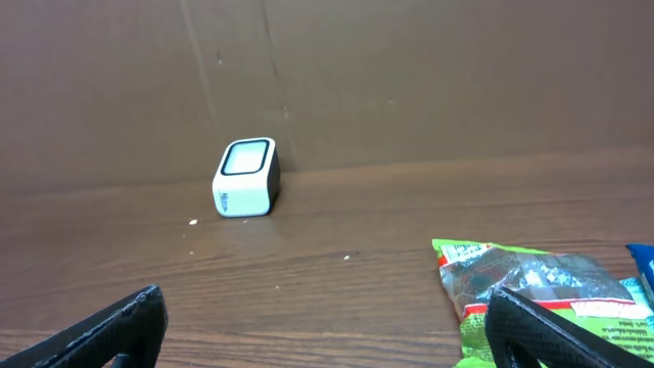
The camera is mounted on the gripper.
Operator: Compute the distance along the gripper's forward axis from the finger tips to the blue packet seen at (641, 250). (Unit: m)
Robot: Approx. 0.152 m
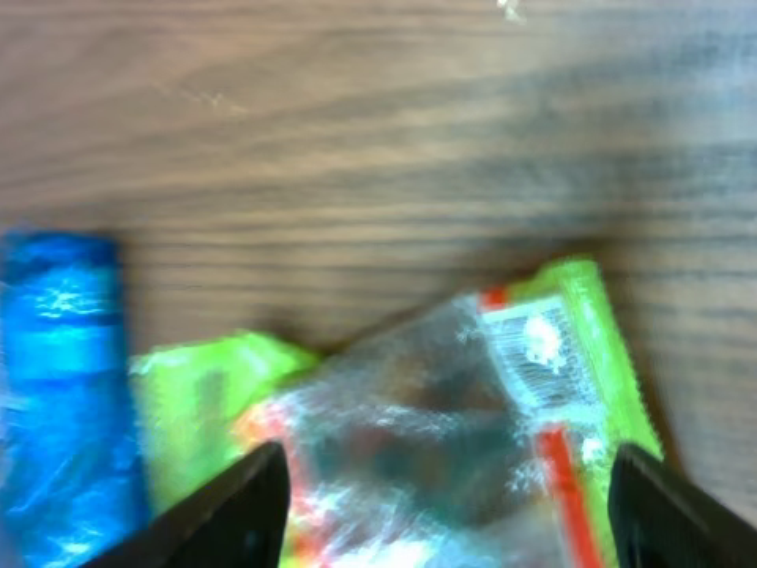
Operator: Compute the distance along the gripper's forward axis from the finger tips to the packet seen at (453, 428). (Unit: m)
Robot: Approx. 0.038 m
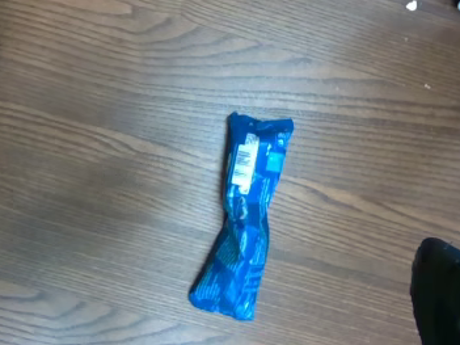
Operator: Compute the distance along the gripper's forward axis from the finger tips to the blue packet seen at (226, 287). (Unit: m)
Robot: Approx. 0.203 m
